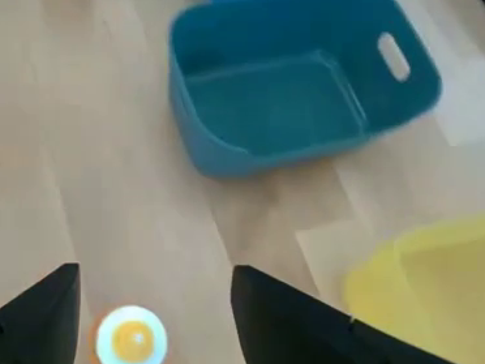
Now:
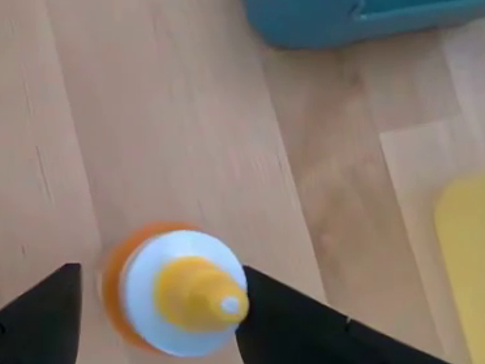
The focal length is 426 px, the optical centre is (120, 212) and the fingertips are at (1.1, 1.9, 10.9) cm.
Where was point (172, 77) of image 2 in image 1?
[141, 202]
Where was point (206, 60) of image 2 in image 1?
[164, 189]
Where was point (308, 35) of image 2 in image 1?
[229, 171]
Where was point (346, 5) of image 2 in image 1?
[242, 155]
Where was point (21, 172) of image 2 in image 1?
[34, 273]
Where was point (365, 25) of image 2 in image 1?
[264, 164]
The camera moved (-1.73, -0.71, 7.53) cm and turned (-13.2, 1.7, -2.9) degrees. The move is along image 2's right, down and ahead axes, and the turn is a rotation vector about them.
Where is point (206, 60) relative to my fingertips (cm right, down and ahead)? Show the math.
Same point in image 1: (164, 189)
Lens distortion: small
Corrected for the turn = (164, 189) rotated by (13.2, -1.7, 2.9) degrees = (156, 90)
Parallax in x = 156 - 206 = -50 px
Pixels from centre = 156 - 120 = 36 px
Depth = (focal length * move right - pixels from centre * move ahead) / parallax = (426 * (-1.73) - 36 * 7.53) / (-50) = (-736.98 - 271.08) / (-50) = -1008.06 / (-50) = 20.2 cm
Right of the camera = (x - centre x) * depth / focal length = (206 - 120) * 20.2 / 426 = 4.1 cm
Down from the camera = (y - centre y) * depth / focal length = (60 - 212) * 20.2 / 426 = -7.2 cm
From the fingertips = (right, down, depth) - fingertips = (4.1, -7.2, 20.2) - (1.1, 1.9, 10.9) = (3.0, -9.1, 9.3) cm
Between the fingers? no
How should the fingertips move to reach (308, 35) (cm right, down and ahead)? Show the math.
Same point in image 1: (229, 171)
Lens distortion: small
Corrected for the turn = (229, 171) rotated by (13.2, -1.7, 2.9) degrees = (225, 74)
Parallax in x = 225 - 308 = -83 px
Pixels from centre = 225 - 120 = 105 px
Depth = (focal length * move right - pixels from centre * move ahead) / parallax = (426 * (-1.73) - 105 * 7.53) / (-83) = (-736.98 - 790.65) / (-83) = -1527.63 / (-83) = 18.4 cm
Right of the camera = (x - centre x) * depth / focal length = (308 - 120) * 18.4 / 426 = 8.1 cm
Down from the camera = (y - centre y) * depth / focal length = (35 - 212) * 18.4 / 426 = -7.6 cm
From the fingertips = (right, down, depth) - fingertips = (8.1, -7.6, 18.4) - (1.1, 1.9, 10.9) = (7.0, -9.5, 7.5) cm
Between the fingers? no
